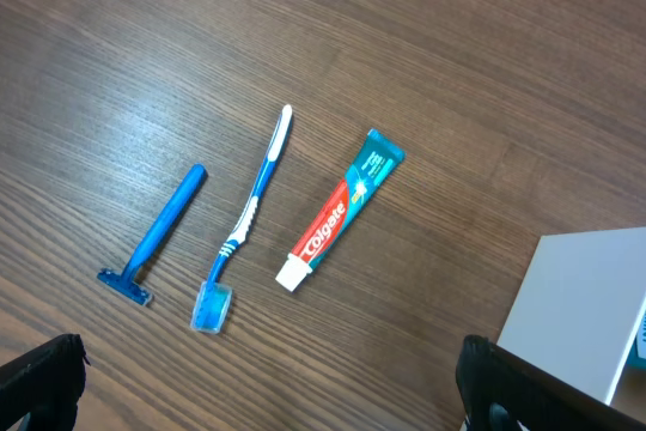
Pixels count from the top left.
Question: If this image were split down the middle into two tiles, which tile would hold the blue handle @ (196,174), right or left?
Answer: left

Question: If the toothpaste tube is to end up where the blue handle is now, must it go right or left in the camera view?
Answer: left

